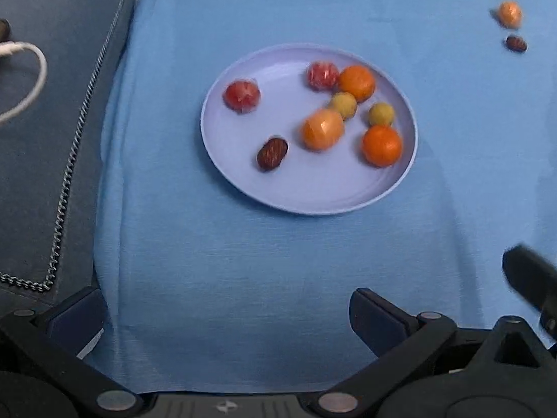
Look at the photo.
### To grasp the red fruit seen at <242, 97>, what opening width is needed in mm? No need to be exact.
35 mm

